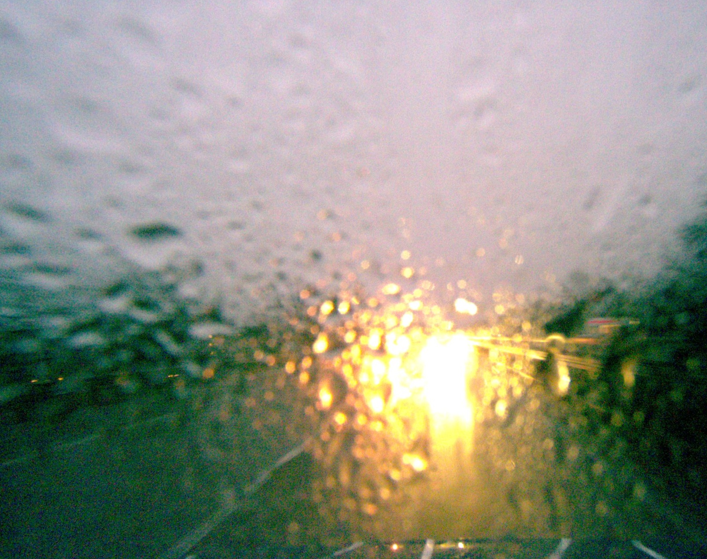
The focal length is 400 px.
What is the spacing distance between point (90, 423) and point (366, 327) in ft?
175

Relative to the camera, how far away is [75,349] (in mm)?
23162

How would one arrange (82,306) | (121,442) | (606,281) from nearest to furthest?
1. (121,442)
2. (82,306)
3. (606,281)

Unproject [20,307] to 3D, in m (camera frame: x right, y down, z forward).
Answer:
(-14.84, 1.56, 21.80)

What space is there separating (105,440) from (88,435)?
84 cm

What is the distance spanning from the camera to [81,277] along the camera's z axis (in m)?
24.0

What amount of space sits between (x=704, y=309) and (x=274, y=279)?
39614 mm

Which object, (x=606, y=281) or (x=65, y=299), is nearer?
(x=65, y=299)

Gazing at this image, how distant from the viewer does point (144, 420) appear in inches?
387

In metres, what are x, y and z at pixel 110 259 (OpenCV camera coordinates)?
(-10.26, -0.63, 20.25)

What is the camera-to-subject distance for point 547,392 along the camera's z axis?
9.50 metres

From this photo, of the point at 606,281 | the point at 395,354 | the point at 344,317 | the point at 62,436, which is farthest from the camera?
the point at 344,317

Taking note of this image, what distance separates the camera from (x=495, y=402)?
858 cm

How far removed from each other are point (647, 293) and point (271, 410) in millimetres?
41219

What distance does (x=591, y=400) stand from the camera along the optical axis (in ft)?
24.9

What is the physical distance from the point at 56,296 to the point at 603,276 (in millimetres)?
45845

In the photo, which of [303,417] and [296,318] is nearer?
[303,417]

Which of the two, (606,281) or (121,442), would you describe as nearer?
(121,442)

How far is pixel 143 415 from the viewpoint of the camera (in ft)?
34.6

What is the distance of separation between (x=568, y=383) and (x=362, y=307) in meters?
50.6

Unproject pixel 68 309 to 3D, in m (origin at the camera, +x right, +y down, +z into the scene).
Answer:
(-13.67, 1.77, 23.00)

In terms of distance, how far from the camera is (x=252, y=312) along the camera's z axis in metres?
45.0

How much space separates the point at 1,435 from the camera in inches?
371
